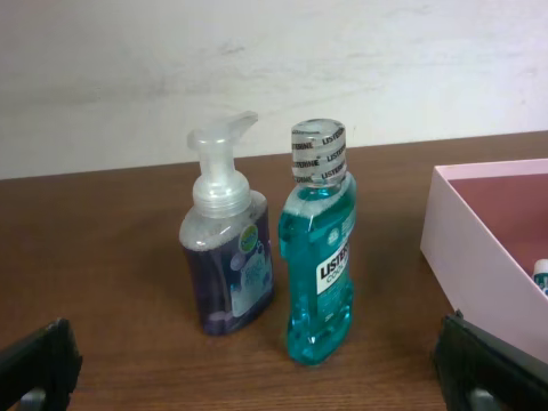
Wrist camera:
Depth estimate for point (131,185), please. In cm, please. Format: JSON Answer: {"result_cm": 56.3}
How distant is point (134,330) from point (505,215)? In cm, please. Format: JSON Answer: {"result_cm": 36.0}
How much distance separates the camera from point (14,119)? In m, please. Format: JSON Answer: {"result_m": 0.578}
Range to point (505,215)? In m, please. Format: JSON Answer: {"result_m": 0.363}
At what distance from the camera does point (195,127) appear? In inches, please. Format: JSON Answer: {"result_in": 23.6}
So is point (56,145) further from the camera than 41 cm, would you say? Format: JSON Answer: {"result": true}
